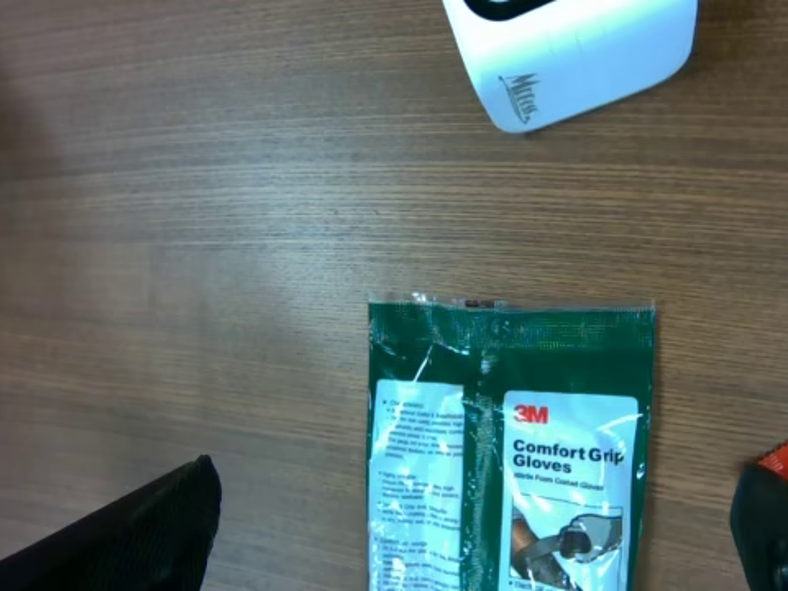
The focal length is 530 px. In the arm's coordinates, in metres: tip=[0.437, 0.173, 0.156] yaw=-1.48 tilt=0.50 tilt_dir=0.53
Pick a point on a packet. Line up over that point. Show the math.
Packet: at (511, 388)
Spot straight below the gripper: (554, 378)
Error right in the picture: about -0.021 m
Error up in the picture: about -0.005 m
Picture right, in the arm's axes = (cos(yaw), sin(yaw)) = (cos(-1.48), sin(-1.48)) = (0.091, -0.996)
Picture up, in the arm's axes = (-sin(yaw), cos(yaw)) = (0.996, 0.091)
Move = error right * picture right + error up * picture up = -0.021 * (0.091, -0.996) + (-0.005) * (0.996, 0.091) = (-0.007, 0.020) m
Goal = tip + move = (0.437, 0.173) + (-0.007, 0.020) = (0.430, 0.193) m
Distance to move = sqrt((-0.007)^2 + 0.020^2) = 0.021 m
Already lined up (within 0.02 m)? 0.021 >= 0.02, so no
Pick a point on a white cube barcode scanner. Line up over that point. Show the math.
White cube barcode scanner: at (558, 54)
Spot straight below the gripper: (554, 378)
Error right in the picture: about 0.007 m
Error up in the picture: about 0.127 m
Picture right, in the arm's axes = (cos(yaw), sin(yaw)) = (cos(-1.48), sin(-1.48)) = (0.091, -0.996)
Picture up, in the arm's axes = (-sin(yaw), cos(yaw)) = (0.996, 0.091)
Move = error right * picture right + error up * picture up = 0.007 * (0.091, -0.996) + 0.127 * (0.996, 0.091) = (0.127, 0.005) m
Goal = tip + move = (0.437, 0.173) + (0.127, 0.005) = (0.564, 0.178) m
Distance to move = sqrt(0.127^2 + 0.005^2) = 0.127 m
Already lined up (within 0.02 m)? 0.127 >= 0.02, so no
